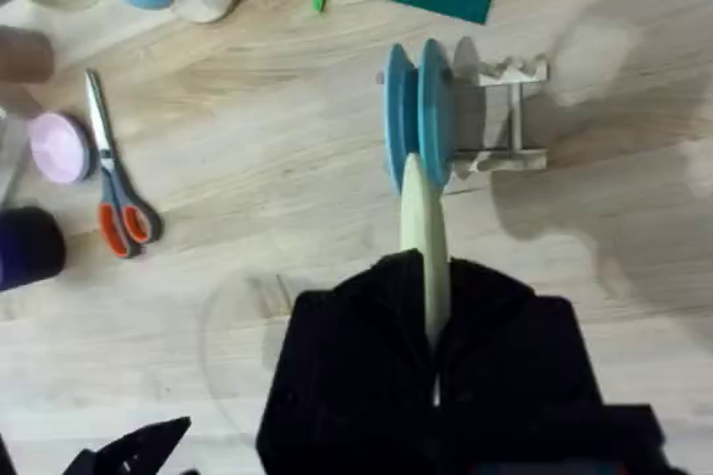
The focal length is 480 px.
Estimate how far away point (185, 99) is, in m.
0.497
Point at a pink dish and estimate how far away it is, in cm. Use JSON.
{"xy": [60, 147], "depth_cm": 55.3}
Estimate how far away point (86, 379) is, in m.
0.645
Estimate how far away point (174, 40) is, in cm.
48.6
